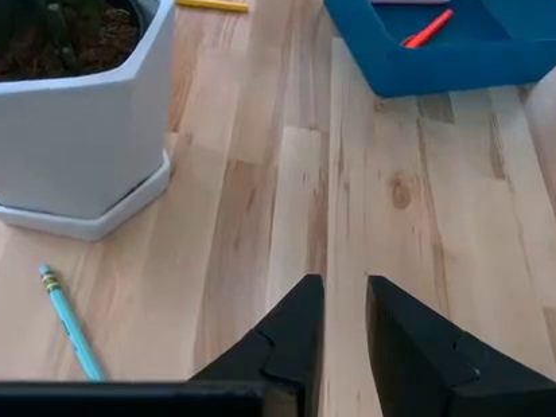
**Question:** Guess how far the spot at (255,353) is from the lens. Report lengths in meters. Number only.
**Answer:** 0.067

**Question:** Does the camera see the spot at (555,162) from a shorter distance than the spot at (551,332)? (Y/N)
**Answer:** N

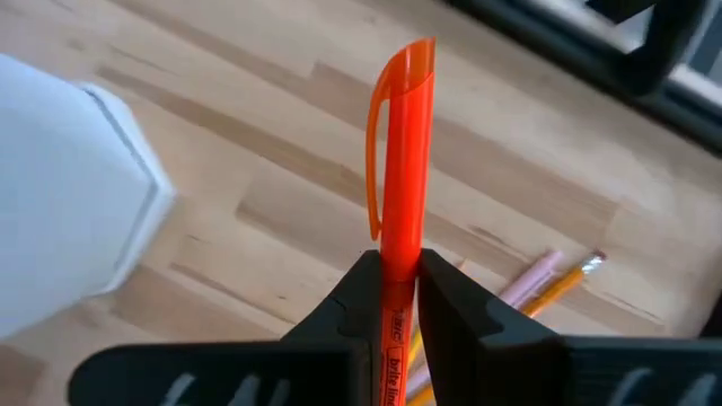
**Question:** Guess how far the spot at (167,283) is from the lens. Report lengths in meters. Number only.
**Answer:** 0.236

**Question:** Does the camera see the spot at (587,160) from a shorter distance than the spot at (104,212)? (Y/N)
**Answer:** N

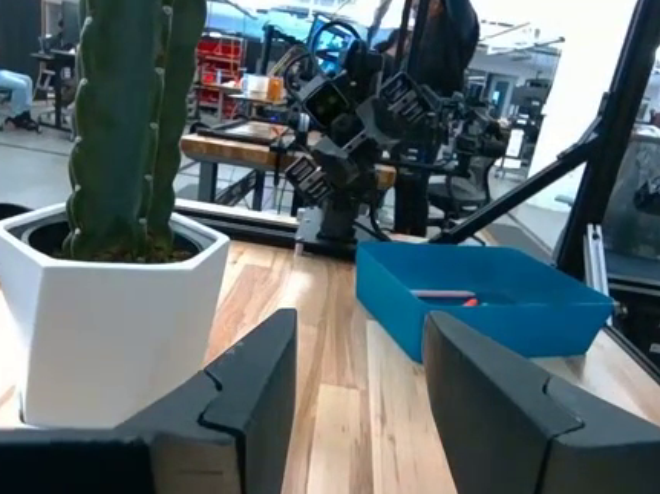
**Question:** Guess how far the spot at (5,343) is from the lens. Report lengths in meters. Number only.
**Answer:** 0.419

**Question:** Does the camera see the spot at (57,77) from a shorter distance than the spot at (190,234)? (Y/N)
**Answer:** N

